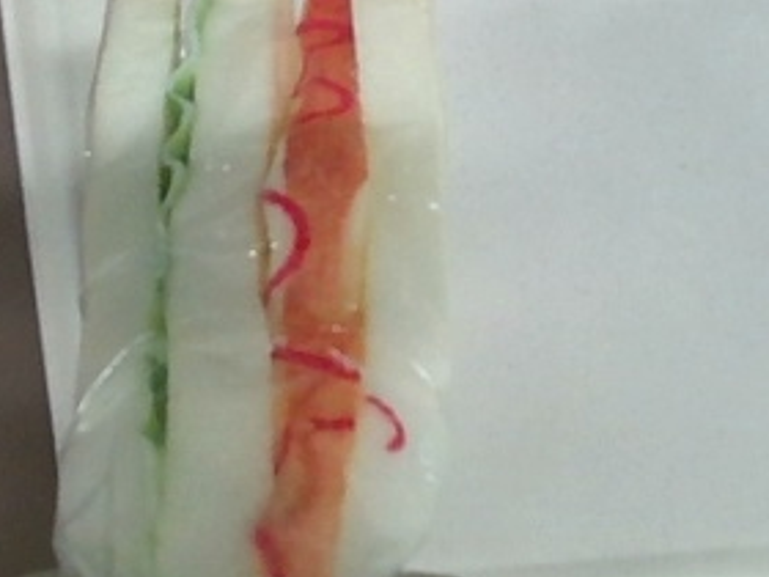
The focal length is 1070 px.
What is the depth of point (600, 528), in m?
0.280
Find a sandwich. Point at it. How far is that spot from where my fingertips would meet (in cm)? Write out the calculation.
Where the fingertips would meet: pixel (260, 523), depth ≈ 16.3 cm
Sandwich: pixel (262, 333), depth ≈ 13.7 cm
Ahead = object depth - fingertip depth = 13.7 - 16.3 = -2.6 cm
Right of the fingertips ≈ 0.2 cm
Down from the fingertips ≈ -3.3 cm
Distance = √(ahead² + right² + down²) = √((-2.6)² + 0.2² + (-3.3)²) = 4.2 cm
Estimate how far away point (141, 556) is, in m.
0.126
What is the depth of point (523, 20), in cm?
26.3
